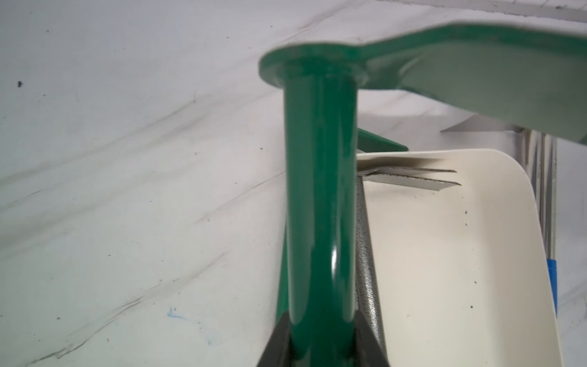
Estimate the camera's range to the spot at pixel x=533, y=10. Measure in millimetres. A rough figure will do. 358 mm.
the depth at the spot at pixel x=104, y=10, in millimetres? A rough figure will do. 320 mm.
Camera distance of the spot at pixel x=553, y=215, in millimetres? A rough figure will do. 281 mm.
How far from the camera would you say the spot at pixel x=153, y=325 is, in millimetres? A rough figure will do. 268 mm.
How far away from the viewer does the spot at pixel x=93, y=282 sit, in millimetres? A rough figure will do. 272 mm.
In three-dimensional space, how far apart are the spot at pixel x=533, y=10 and the spot at pixel x=104, y=10, in millimetres? A rough figure will do. 641 mm.
Looking at this photo, what's the depth of the spot at pixel x=399, y=159, in millimetres? A rough figure will do. 239 mm.
